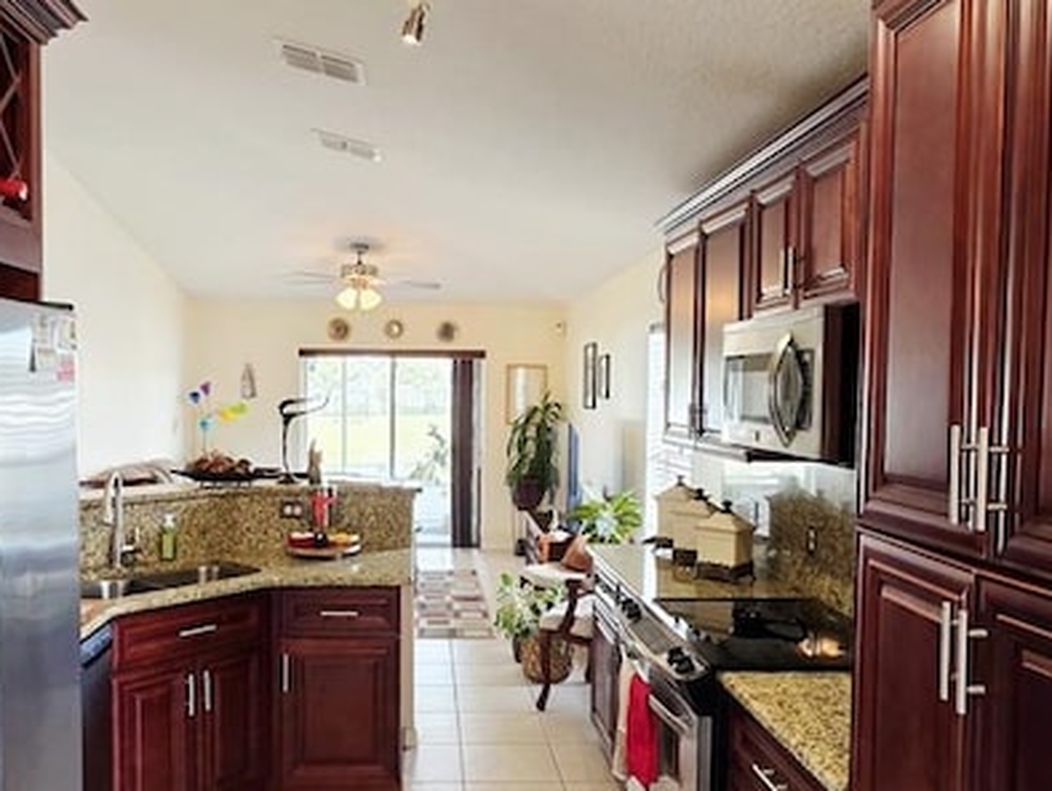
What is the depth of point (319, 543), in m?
4.03
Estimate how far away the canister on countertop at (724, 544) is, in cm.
359.8
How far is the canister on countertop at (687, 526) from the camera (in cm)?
382.0
